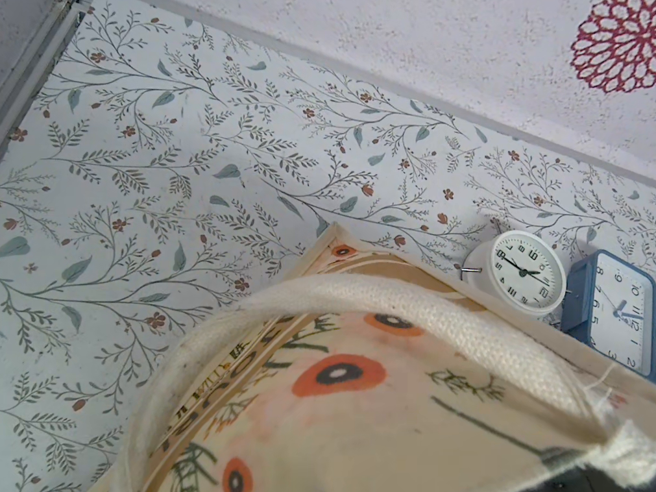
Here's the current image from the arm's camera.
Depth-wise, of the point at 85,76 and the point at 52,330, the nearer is the point at 52,330.
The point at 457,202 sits 57.2 centimeters from the camera.
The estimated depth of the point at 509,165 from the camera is 62.1 centimeters.
